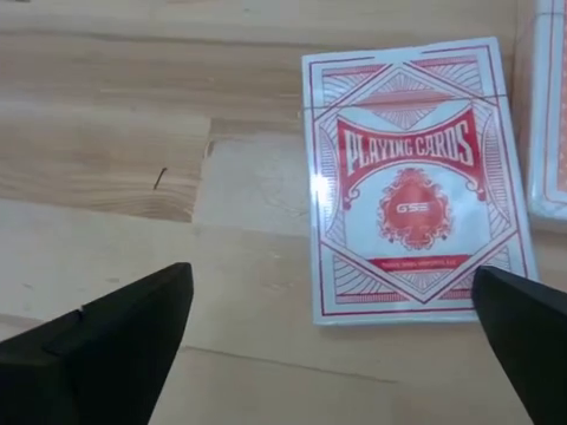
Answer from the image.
Q: please estimate depth for pixel (302, 41)
A: 6.2 inches.
Q: Out of pixel (203, 181) and pixel (10, 108), which one is the farther away?
A: Pixel (10, 108).
Q: Pixel (104, 48) and pixel (302, 41): distance?
A: 3.5 inches.
Q: Identify the one closer to the camera: pixel (104, 48) or pixel (254, 313).
A: Pixel (254, 313).
Q: what is distance of pixel (286, 367) to the camera
A: 5.2 inches.
Q: Say the depth of pixel (556, 359).
A: 2.9 inches.
